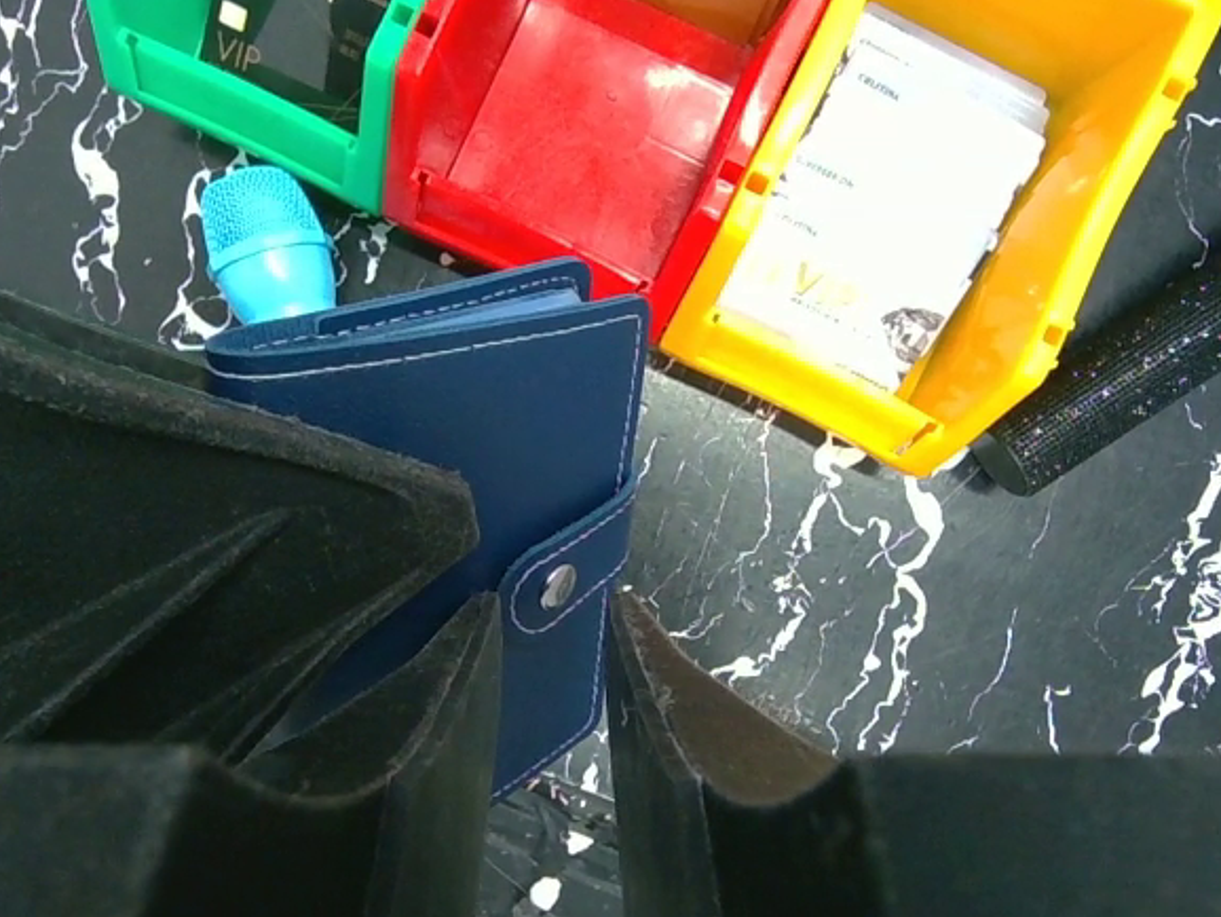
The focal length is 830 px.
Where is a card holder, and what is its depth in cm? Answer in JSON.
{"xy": [497, 379], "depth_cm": 13.1}
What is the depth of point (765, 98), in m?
0.27
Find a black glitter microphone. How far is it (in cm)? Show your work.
Location: (1173, 343)
Edge pixels: (1094, 334), (1151, 415)
Apparent span = sqrt((1151 - 1094)^2 + (415 - 334)^2) = 99 px
Actual span ≈ 3.9 cm
Distance from the camera = focal length * actual span / apparent span = 830 * 3.9 / 99 = 32.7 cm
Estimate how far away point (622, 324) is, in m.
0.15
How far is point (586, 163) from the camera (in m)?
0.35
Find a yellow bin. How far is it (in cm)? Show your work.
Location: (1116, 53)
Edge pixels: (785, 91), (1101, 249)
Apparent span = sqrt((1101 - 785)^2 + (249 - 91)^2) = 353 px
Actual span ≈ 11.9 cm
Distance from the camera = focal length * actual span / apparent span = 830 * 11.9 / 353 = 28.0 cm
